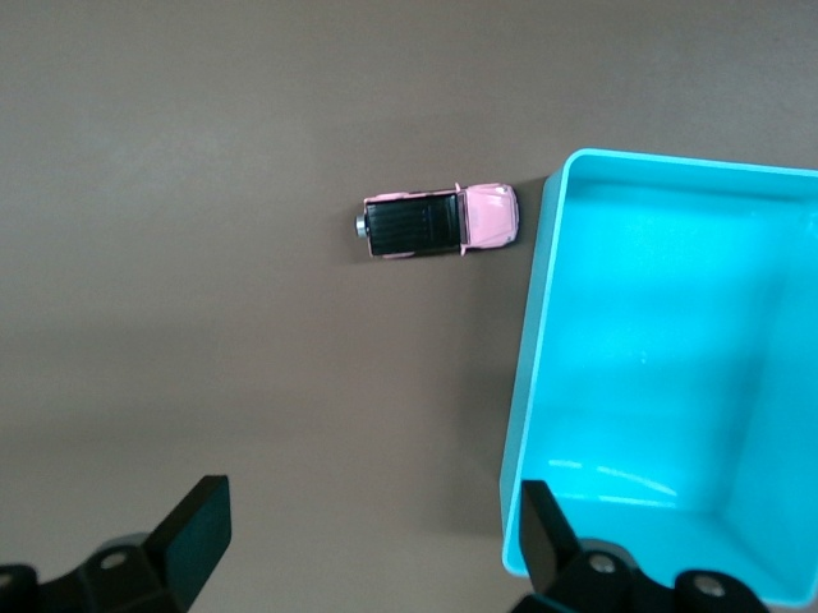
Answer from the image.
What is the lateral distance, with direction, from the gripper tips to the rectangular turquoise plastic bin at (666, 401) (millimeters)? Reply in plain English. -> About 245 mm right.
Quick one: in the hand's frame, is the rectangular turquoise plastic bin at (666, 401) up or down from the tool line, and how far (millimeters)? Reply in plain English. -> The gripper's vertical error to the rectangular turquoise plastic bin at (666, 401), expressed in its own frame, is 58 mm down.
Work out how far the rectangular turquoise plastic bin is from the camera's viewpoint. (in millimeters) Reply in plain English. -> The camera is 448 mm from the rectangular turquoise plastic bin.
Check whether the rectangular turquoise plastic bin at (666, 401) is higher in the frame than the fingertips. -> Yes.
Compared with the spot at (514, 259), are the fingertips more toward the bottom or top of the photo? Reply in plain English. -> The fingertips are nearer the bottom of the photo than the spot at (514, 259).
